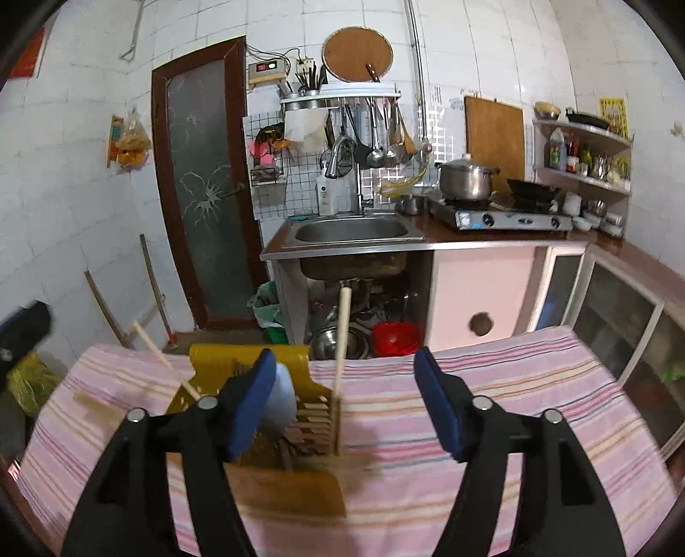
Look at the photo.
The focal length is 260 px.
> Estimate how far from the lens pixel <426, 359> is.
Its depth is about 0.103 m.
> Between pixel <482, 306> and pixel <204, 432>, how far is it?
Roughly 1.226 m.
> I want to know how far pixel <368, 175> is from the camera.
Looks like 1.267 m.
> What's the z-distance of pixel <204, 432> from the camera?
Looks like 0.061 m.
